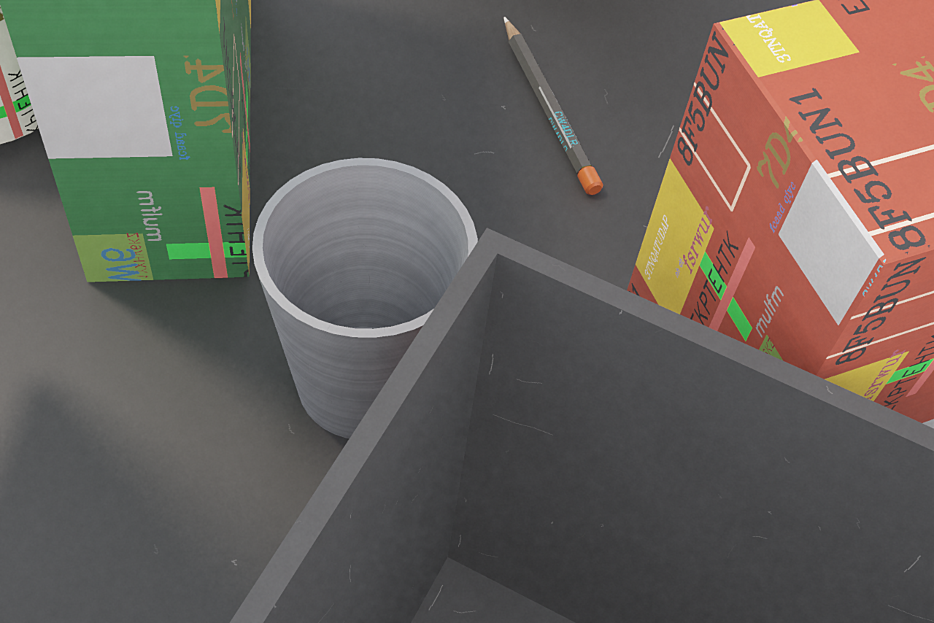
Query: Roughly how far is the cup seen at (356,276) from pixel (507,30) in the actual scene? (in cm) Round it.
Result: 17cm
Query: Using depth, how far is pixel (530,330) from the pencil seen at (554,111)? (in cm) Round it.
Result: 25cm
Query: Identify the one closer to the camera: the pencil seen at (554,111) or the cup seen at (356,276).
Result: the cup
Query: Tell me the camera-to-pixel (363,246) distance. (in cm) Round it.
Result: 41cm
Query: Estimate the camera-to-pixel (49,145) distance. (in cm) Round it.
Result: 39cm
